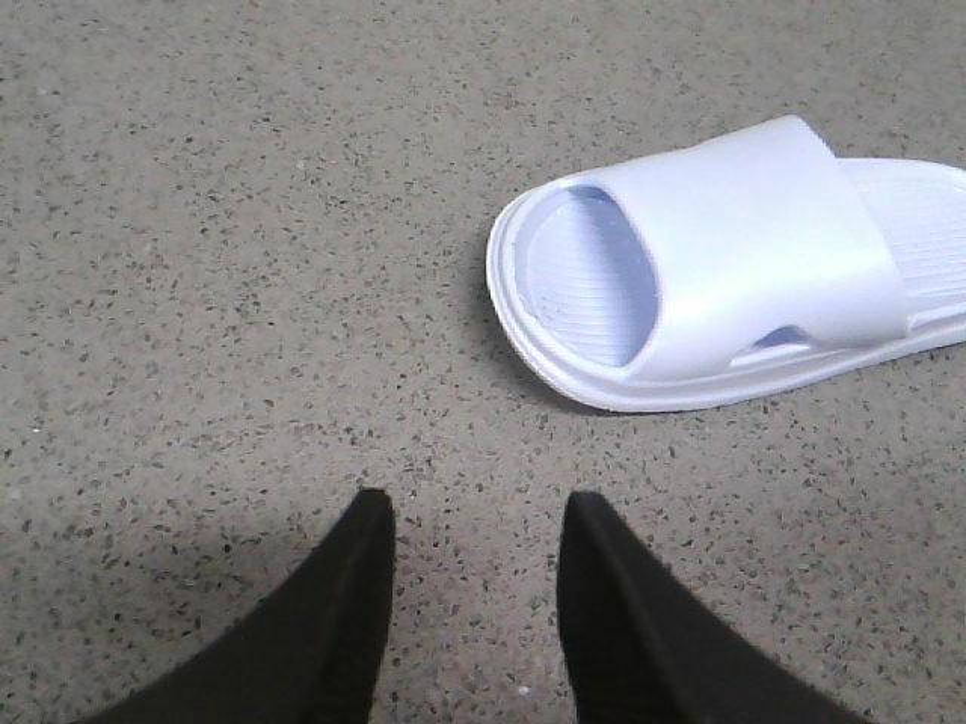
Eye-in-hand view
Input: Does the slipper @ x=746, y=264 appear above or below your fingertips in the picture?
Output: Above.
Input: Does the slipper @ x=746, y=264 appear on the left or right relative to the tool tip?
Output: Right.
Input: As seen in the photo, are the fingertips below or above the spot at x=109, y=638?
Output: Above.
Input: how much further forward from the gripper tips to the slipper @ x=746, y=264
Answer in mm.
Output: 134mm.
